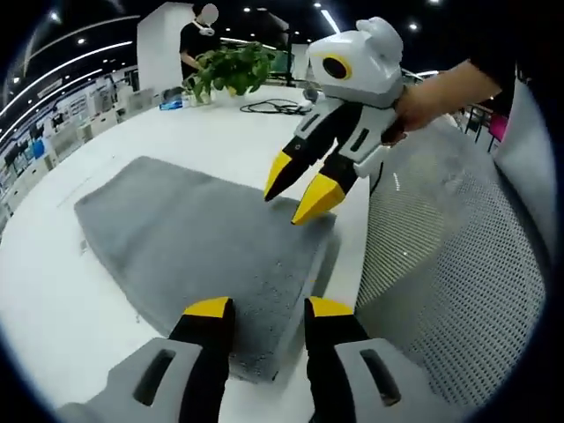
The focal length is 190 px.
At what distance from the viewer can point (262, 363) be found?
94 mm

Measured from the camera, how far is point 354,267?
0.579 feet

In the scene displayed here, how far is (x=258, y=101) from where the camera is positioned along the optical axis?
76.6cm

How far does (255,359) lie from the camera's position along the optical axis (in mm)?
97

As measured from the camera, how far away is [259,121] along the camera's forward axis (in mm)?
508

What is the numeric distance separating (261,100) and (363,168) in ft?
2.742

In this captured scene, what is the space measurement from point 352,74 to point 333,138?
7.4cm

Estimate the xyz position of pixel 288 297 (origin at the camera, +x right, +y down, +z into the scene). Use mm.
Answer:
(9, 63, 132)

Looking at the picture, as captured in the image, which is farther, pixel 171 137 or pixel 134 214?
pixel 171 137

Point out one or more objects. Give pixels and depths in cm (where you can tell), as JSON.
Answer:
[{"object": "potted plant", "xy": [225, 70], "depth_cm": 53.8}, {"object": "black cable", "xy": [274, 107]}, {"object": "grey towel", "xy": [195, 234], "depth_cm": 17.2}, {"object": "standing person", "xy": [196, 40]}, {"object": "white table", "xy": [53, 291]}]

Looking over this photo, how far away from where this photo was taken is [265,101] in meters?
0.748

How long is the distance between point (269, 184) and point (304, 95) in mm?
774

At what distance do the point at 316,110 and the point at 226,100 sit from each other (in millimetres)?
801

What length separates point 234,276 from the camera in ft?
0.471

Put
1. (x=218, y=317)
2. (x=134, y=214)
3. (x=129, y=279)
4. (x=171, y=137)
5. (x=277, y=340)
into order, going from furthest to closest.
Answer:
(x=171, y=137) > (x=134, y=214) > (x=129, y=279) > (x=277, y=340) > (x=218, y=317)

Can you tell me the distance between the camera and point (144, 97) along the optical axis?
5.729 feet

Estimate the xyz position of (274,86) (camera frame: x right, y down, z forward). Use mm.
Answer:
(-20, -1153, 1406)

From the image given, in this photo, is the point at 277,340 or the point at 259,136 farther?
the point at 259,136
